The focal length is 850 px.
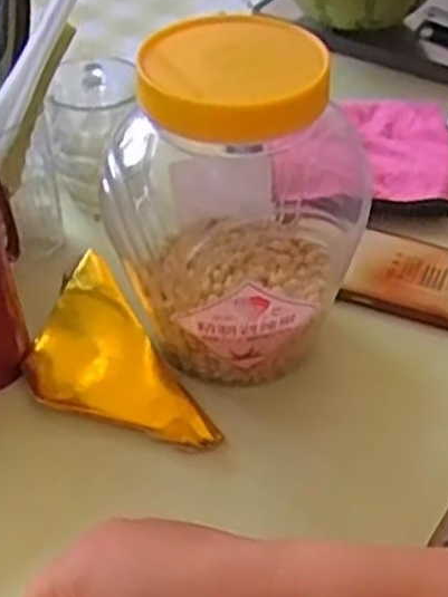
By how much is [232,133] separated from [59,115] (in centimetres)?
23.3

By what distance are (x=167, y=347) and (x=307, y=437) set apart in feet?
0.336

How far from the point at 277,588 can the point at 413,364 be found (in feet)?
0.800

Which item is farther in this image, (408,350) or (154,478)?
(408,350)

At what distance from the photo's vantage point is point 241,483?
47.9cm

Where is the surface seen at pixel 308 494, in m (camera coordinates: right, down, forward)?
(0.049, 0.114, 0.481)

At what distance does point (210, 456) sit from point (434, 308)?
7.32 inches

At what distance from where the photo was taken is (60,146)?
61.5 centimetres

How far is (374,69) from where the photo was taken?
814mm

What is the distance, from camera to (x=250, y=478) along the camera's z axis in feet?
1.578

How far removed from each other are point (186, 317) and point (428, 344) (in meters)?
0.173

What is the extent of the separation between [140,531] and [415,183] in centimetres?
39.0

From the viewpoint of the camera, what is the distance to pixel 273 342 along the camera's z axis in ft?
1.591

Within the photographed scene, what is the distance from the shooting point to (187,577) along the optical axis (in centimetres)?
33.1

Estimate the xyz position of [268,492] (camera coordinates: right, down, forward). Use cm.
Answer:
(2.6, 11.2, 47.6)

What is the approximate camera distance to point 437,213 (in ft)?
2.074

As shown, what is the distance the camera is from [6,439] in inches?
19.51

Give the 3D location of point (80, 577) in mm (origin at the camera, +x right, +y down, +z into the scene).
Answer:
(-60, 117, 345)

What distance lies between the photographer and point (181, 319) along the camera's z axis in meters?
0.474
